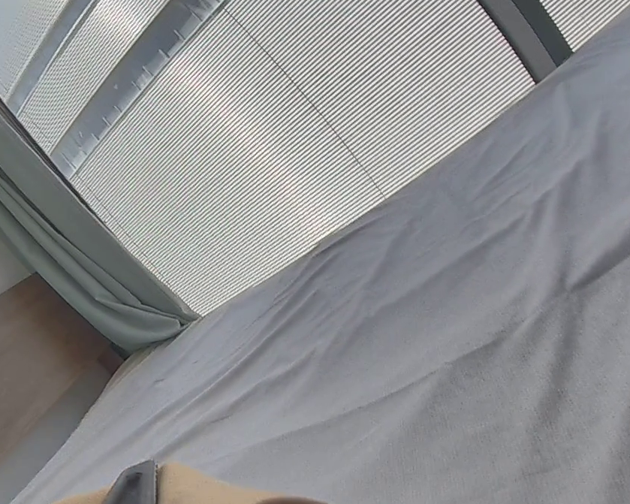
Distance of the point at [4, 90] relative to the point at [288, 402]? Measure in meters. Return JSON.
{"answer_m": 1.482}
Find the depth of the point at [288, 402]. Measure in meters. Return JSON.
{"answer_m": 0.497}
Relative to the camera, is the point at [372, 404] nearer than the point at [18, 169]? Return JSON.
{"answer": true}
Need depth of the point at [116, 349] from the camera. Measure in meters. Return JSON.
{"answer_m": 1.280}
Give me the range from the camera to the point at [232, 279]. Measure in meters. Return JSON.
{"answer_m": 1.252}
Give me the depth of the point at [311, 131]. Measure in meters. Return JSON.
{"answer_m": 1.116}
